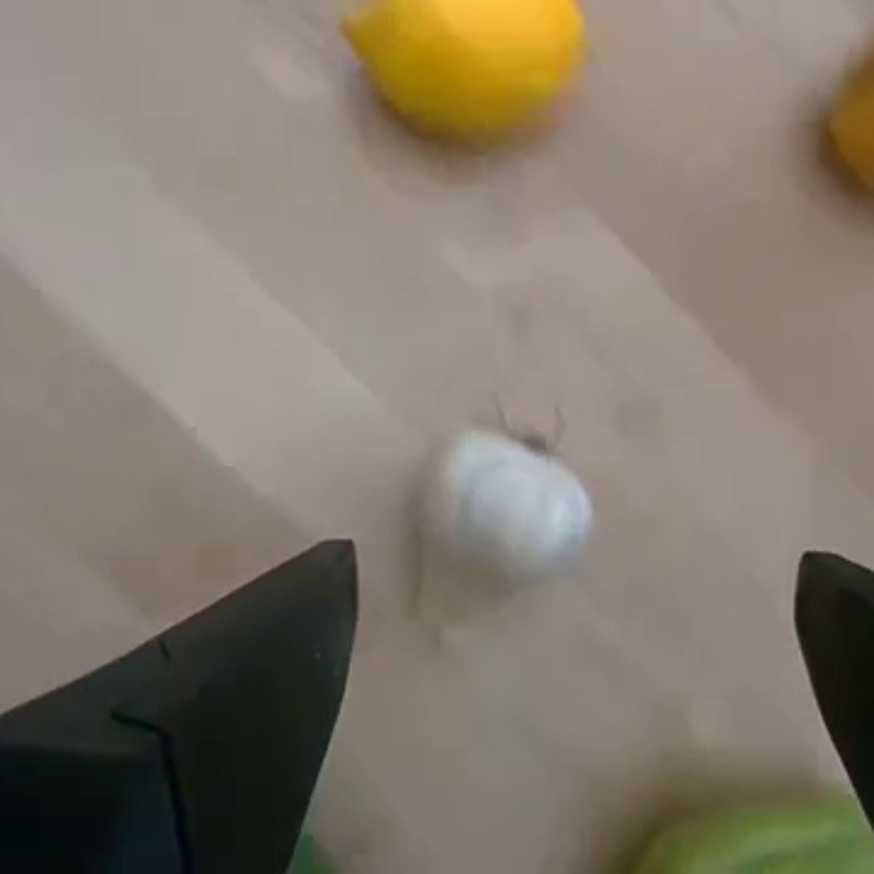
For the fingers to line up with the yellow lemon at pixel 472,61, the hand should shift 0.022 meters to the left.
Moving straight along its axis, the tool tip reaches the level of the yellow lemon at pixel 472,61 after 0.144 meters.
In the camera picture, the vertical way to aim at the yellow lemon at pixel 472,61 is up.
